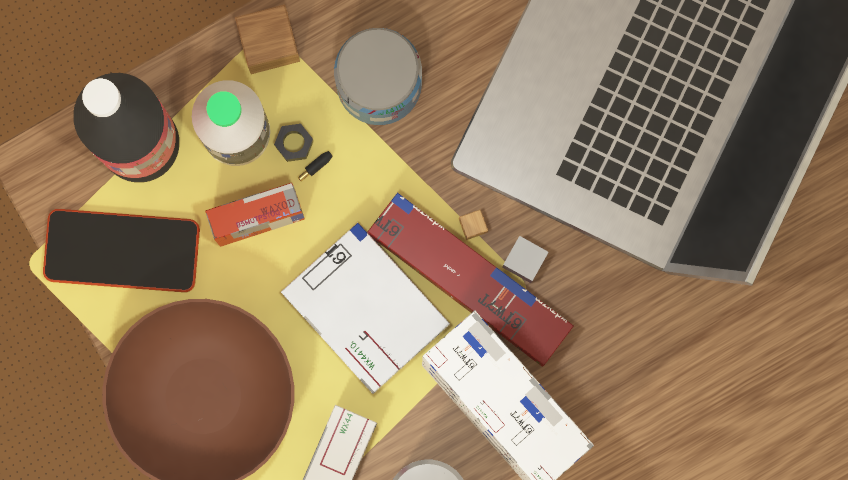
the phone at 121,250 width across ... 7 cm
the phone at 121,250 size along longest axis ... 14 cm
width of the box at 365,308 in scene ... 13 cm
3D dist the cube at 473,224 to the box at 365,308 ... 13 cm
